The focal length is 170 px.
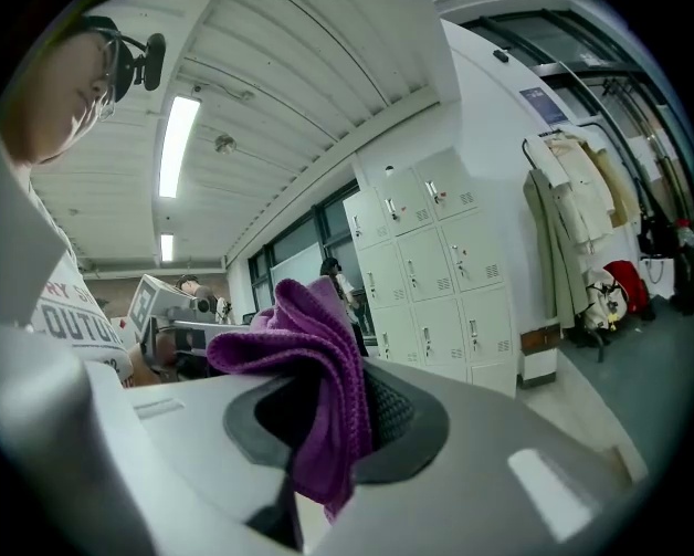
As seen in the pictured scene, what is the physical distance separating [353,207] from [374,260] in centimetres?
47.1

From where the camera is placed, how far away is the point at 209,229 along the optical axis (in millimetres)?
2605

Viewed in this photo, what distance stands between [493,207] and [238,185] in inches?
116.89

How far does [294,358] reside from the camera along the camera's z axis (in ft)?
0.26

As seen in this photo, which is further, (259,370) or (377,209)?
(377,209)

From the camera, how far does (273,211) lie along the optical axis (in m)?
2.63

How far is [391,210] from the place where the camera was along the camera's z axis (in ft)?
3.66

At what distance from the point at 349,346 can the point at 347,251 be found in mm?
2307

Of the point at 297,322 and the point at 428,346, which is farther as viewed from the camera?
the point at 428,346

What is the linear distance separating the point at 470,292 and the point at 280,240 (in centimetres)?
338.1

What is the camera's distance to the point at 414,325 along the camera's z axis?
1071mm

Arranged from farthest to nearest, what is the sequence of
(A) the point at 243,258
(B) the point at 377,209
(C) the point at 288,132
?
(A) the point at 243,258
(C) the point at 288,132
(B) the point at 377,209

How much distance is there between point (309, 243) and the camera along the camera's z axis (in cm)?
283.1

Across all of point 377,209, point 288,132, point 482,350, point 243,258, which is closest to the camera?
point 482,350

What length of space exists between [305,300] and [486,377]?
1.33m

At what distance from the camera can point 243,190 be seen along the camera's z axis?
6.791ft

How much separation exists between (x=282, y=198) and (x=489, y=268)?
2.81 m

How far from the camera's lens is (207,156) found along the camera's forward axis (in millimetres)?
1268

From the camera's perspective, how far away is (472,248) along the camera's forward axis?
85.8cm

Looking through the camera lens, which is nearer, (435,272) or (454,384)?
(454,384)

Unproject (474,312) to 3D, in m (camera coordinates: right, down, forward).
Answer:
(0.775, 0.210, 0.865)

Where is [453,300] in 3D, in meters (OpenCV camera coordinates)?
(0.661, 0.139, 0.932)

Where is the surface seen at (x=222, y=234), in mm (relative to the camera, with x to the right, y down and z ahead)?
(-2628, -907, 2978)
